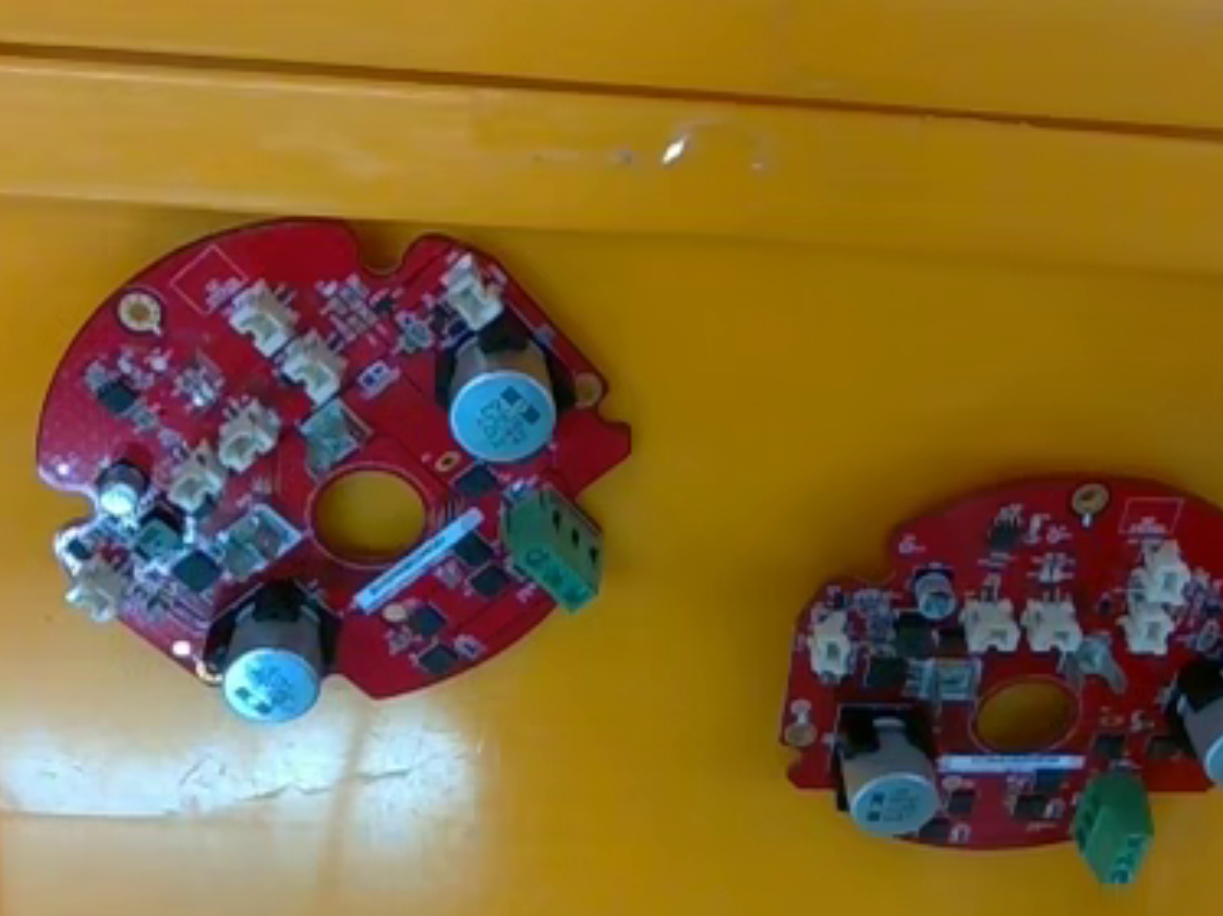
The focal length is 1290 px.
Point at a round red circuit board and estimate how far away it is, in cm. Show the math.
Position in the image: (289, 351)
Opposite edges: (43, 419), (579, 487)
Size in pixels = √((579 - 43)² + (487 - 419)²) = 540 px
Actual size ≈ 8.6 cm
Distance from the camera = focal length × actual size / size in pixels = 1290 × 8.6 / 540 = 20.5 cm
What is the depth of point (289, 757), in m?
0.243
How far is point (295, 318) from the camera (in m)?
0.196
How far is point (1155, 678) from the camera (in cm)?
23.4
